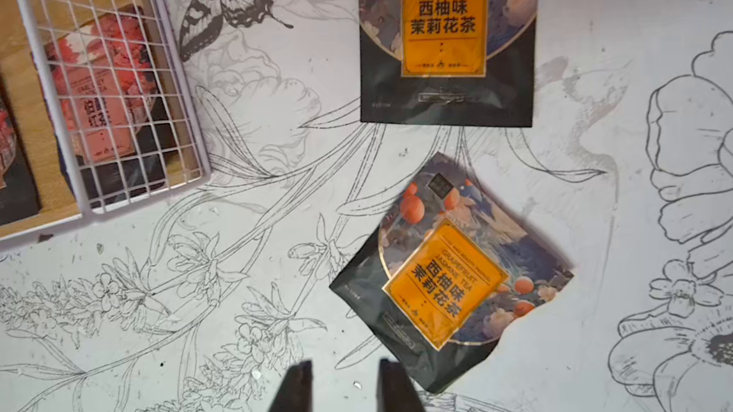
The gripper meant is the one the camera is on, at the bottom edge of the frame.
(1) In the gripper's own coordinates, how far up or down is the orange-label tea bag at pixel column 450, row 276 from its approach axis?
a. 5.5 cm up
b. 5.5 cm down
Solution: b
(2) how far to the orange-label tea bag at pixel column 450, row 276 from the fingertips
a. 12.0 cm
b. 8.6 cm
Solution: a
